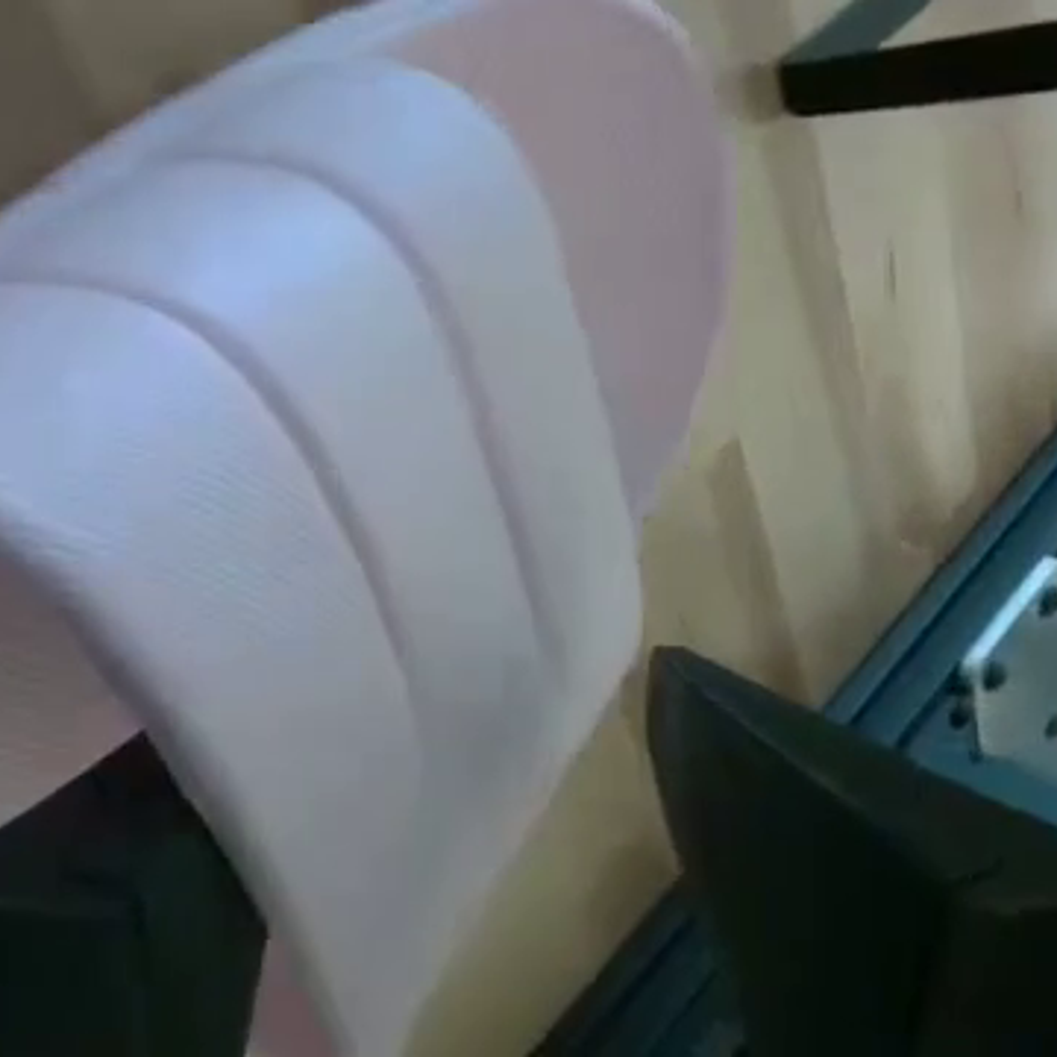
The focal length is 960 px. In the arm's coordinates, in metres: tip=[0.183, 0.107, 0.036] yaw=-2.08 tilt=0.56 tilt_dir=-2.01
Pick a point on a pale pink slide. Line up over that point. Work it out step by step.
Pale pink slide: pixel (195, 485)
Where the gripper would land: (497, 693)
Offset right in the image ≈ -0.036 m
Offset up in the image ≈ 0.031 m
Image right, in the arm's axes = (cos(yaw), sin(yaw)) = (cos(-2.08), sin(-2.08)) = (-0.487, -0.873)
Image up, in the arm's axes = (-sin(yaw), cos(yaw)) = (0.873, -0.487)
Move = offset right × image right + offset up × image up = -0.036 × (-0.487, -0.873) + 0.031 × (0.873, -0.487) = (0.045, 0.016) m
New position = tip + move = (0.183, 0.107) + (0.045, 0.016) = (0.228, 0.123) m
Length of the move = √(0.045² + 0.016²) = 0.048 m
Lined up before moving (within 0.02 m)? 0.048 ≥ 0.02, so no
